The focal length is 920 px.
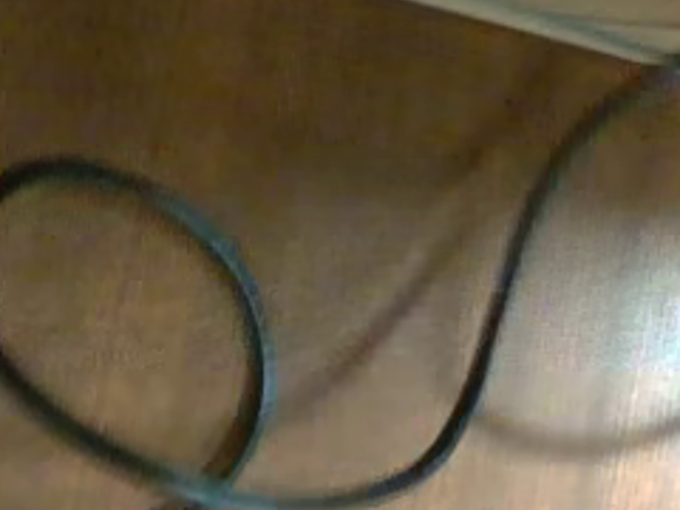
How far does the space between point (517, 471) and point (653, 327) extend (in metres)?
0.070

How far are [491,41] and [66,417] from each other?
0.182 m

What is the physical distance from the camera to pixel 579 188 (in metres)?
0.311

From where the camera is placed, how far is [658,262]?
31.4 cm

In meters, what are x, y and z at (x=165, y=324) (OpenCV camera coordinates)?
(-0.053, 0.022, 0.297)

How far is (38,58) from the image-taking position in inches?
11.64

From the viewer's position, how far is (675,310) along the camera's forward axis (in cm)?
31.5

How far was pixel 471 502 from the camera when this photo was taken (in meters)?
0.306

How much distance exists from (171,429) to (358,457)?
0.060 m

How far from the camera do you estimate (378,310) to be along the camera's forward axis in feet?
0.996

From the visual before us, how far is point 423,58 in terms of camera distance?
306 millimetres

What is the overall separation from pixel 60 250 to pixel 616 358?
186 millimetres

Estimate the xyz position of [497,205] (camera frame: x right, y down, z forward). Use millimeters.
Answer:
(54, -17, 308)

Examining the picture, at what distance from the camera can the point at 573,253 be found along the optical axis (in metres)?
0.311

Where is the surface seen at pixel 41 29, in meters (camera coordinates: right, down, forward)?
(-0.090, -0.068, 0.296)

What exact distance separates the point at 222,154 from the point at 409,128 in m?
0.061

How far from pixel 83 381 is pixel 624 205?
0.187 metres

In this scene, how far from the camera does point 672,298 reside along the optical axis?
31.5 cm
